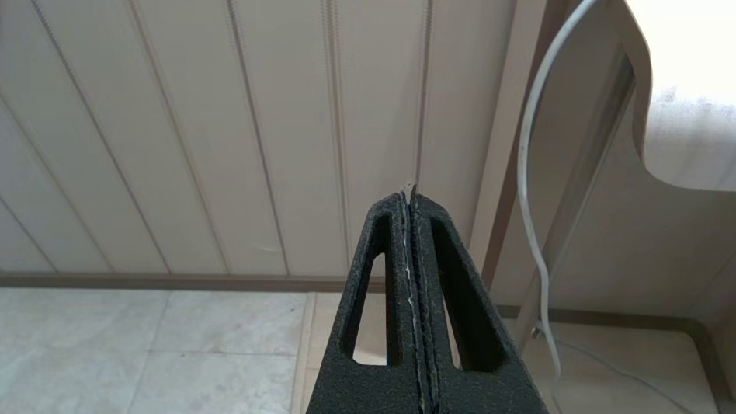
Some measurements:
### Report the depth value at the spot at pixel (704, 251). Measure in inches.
31.0

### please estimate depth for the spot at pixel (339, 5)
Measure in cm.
59.0

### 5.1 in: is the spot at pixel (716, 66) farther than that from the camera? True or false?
true

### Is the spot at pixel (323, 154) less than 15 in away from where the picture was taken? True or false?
false

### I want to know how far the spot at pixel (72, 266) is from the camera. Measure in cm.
95.0

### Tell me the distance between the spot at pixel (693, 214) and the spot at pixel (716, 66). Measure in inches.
22.6

